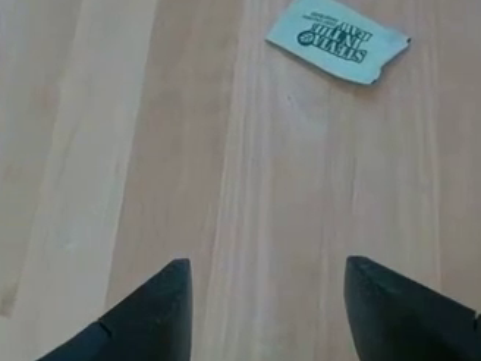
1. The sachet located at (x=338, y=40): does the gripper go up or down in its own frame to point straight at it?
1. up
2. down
1. up
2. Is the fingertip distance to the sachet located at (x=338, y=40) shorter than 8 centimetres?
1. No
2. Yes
1. No
